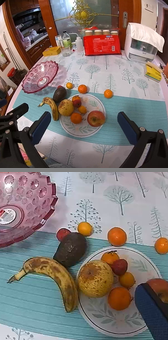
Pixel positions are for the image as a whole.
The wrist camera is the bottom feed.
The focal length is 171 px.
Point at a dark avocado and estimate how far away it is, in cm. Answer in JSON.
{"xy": [70, 248], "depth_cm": 33.3}
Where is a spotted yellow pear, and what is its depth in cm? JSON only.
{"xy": [95, 278], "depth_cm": 28.8}
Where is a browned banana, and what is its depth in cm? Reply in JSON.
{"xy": [54, 277], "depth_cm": 31.2}
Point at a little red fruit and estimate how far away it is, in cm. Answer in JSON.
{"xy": [119, 266], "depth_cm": 30.6}
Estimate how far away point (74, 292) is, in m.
0.30
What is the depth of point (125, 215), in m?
0.45
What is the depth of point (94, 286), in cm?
28.6
